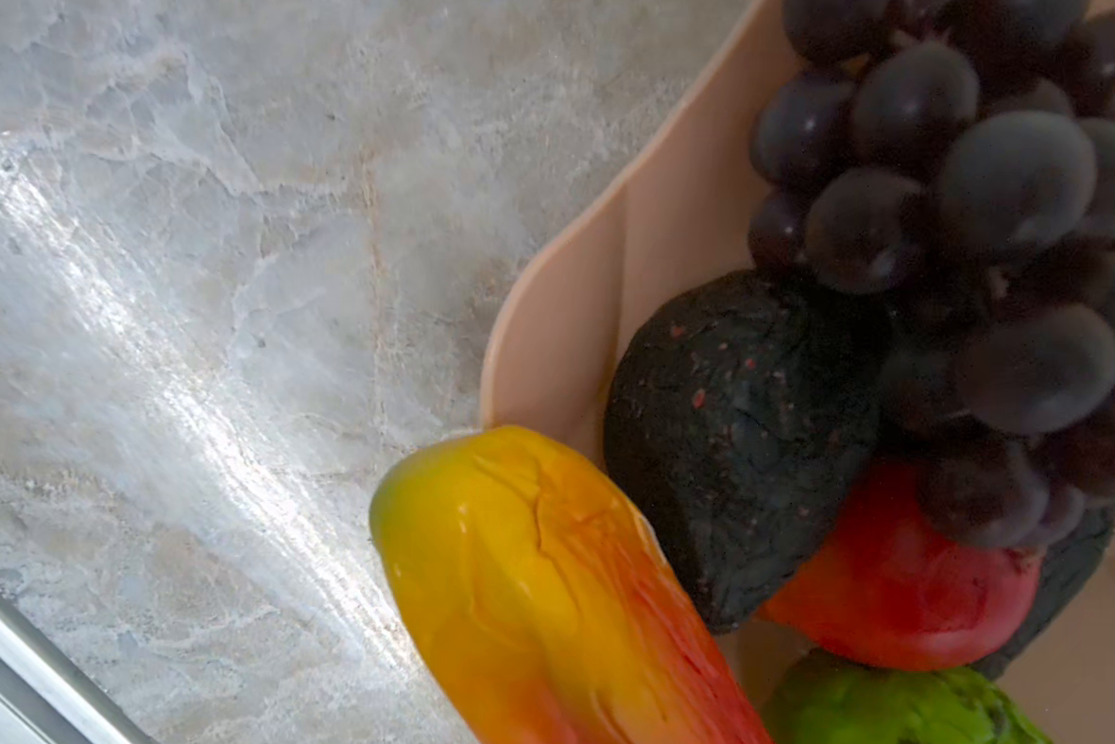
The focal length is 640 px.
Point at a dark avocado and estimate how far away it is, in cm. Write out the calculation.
Position in the image: (740, 409)
Edge pixels: (605, 422), (854, 479)
Size in the image = √((854 − 605)² + (479 − 422)²) = 255 px
Real size ≈ 5.9 cm
Distance = focal length × real size ÷ size in the image = 640 × 5.9 ÷ 255 = 14.8 cm
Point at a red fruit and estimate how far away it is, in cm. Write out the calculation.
Position in the image: (898, 598)
Edge pixels: (830, 535), (994, 649)
Size in the image = √((994 − 830)² + (649 − 535)²) = 200 px
Real size ≈ 4.5 cm
Distance = focal length × real size ÷ size in the image = 640 × 4.5 ÷ 200 = 14.4 cm
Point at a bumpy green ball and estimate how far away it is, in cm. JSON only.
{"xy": [922, 740], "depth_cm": 14.7}
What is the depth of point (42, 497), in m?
0.18
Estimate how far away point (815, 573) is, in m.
0.16
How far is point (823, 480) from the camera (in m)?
0.14
